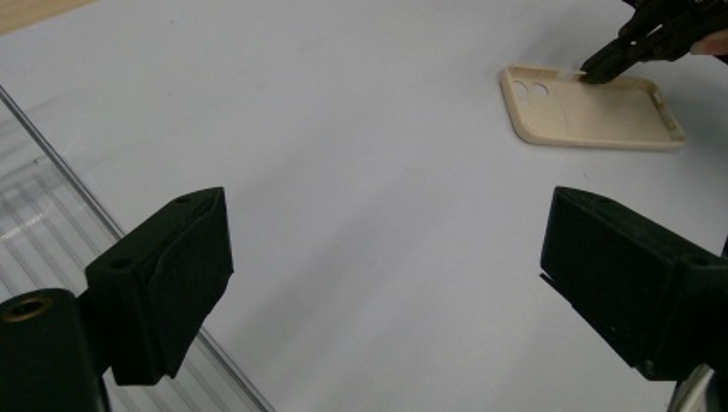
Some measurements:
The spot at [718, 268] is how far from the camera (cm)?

6.2

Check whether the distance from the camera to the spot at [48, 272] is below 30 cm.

yes

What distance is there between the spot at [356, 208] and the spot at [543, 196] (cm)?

15.2

